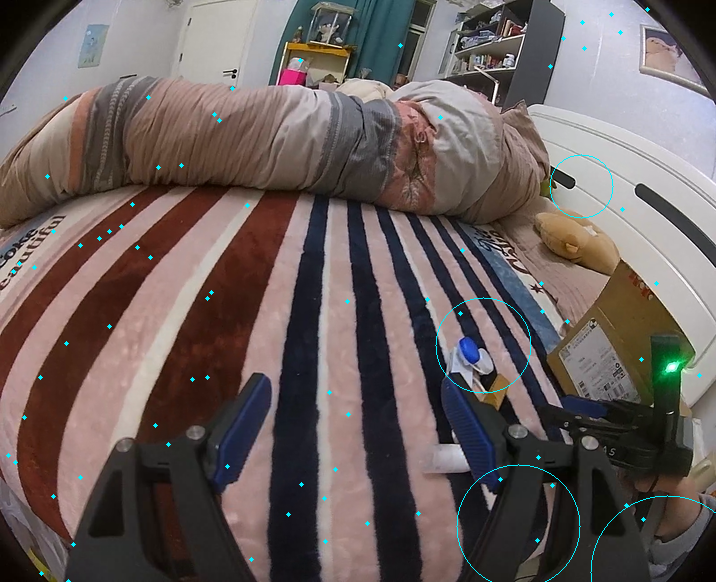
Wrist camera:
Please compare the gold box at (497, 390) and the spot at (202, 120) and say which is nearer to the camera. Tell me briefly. Pretty sure it's the gold box at (497, 390).
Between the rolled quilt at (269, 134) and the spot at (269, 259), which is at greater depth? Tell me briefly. The rolled quilt at (269, 134).
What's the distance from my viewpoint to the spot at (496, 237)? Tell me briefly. 666 mm or so.
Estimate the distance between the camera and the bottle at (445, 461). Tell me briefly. I'd estimate 177 mm.
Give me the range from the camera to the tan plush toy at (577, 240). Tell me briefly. Estimated at 455 mm.
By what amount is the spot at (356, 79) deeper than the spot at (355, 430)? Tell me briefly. The gap is 1401 mm.
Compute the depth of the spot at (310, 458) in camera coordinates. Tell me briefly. Around 172 mm.
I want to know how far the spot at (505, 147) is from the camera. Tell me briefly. Maybe 496 mm.
